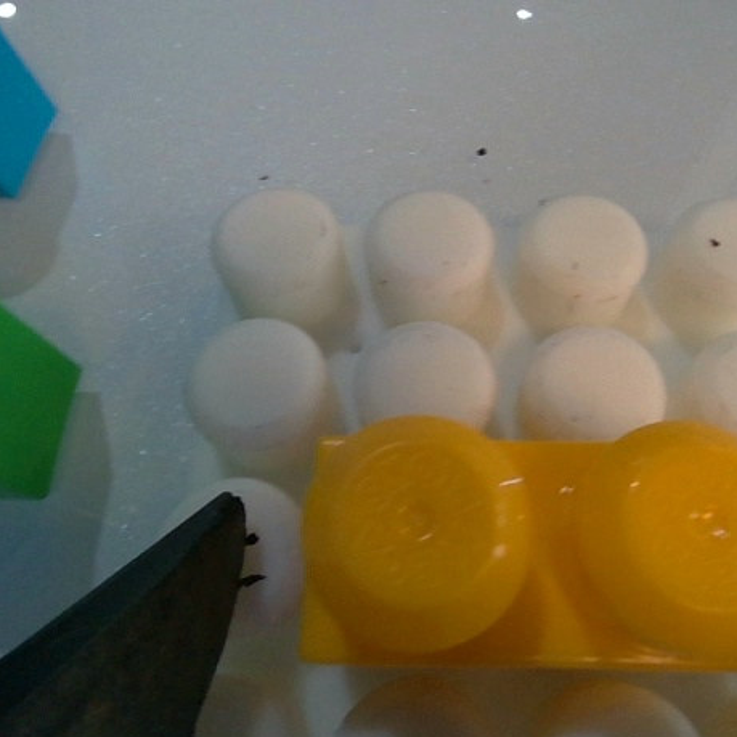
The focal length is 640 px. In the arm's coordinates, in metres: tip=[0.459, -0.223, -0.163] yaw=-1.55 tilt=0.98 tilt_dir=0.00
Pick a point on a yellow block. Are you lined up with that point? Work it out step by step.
Yellow block: pixel (548, 548)
Where the gripper would land if lowered straight down: (489, 528)
Offset right in the image ~ 0.006 m
Offset up in the image ~ -0.006 m
Image right, in the arm's axes = (cos(yaw), sin(yaw)) = (cos(-1.55), sin(-1.55)) = (0.021, -1.000)
Image up, in the arm's axes = (-sin(yaw), cos(yaw)) = (1.000, 0.021)
Move = offset right * image right + offset up * image up = 0.006 * (0.021, -1.000) + (-0.006) * (1.000, 0.021) = (-0.006, -0.006) m
New position = tip + move = (0.459, -0.223) + (-0.006, -0.006) = (0.453, -0.229) m
Length of the move = sqrt((-0.006)**2 + (-0.006)**2) = 0.008 m
Lined up (within 0.02 m)? 0.008 < 0.02, so yes
